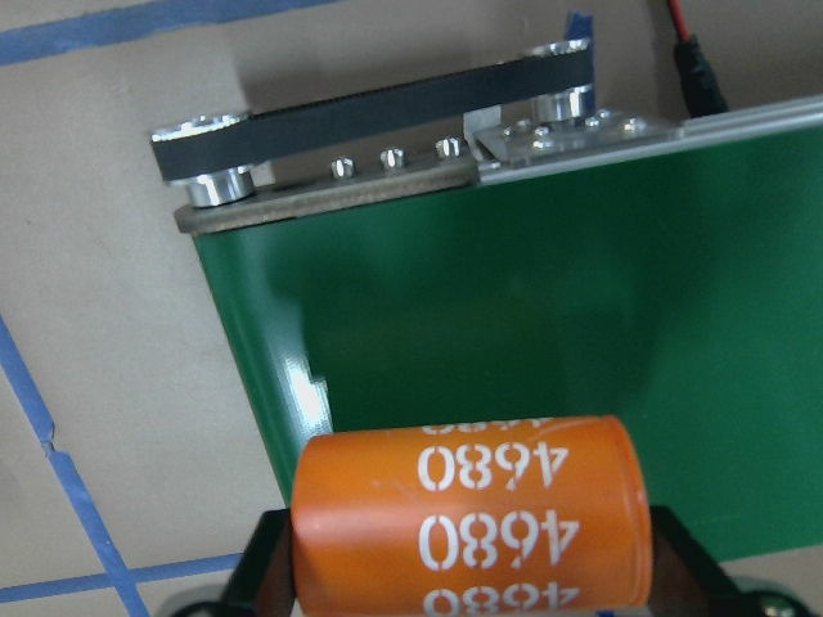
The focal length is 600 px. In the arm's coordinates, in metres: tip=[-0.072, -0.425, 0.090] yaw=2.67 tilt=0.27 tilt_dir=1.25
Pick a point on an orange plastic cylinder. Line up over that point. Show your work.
Orange plastic cylinder: at (512, 514)
Going straight down, the gripper lands at: (451, 464)
Gap right in the image ~ 0.008 m
Gap up in the image ~ 0.023 m (measured parallel to the ground, though from here the point appears below the landing spot)
Image right, in the arm's axes = (cos(yaw), sin(yaw)) = (cos(2.67), sin(2.67)) = (-0.891, 0.454)
Image up, in the arm's axes = (-sin(yaw), cos(yaw)) = (-0.454, -0.891)
Move = gap right * image right + gap up * image up = 0.008 * (-0.891, 0.454) + 0.023 * (-0.454, -0.891) = (-0.018, -0.017) m
Target = tip + move = (-0.072, -0.425) + (-0.018, -0.017) = (-0.090, -0.442) m
Distance to move = sqrt((-0.018)**2 + (-0.017)**2) = 0.025 m
Lined up before moving (within 0.02 m)? 0.025 >= 0.02, so no
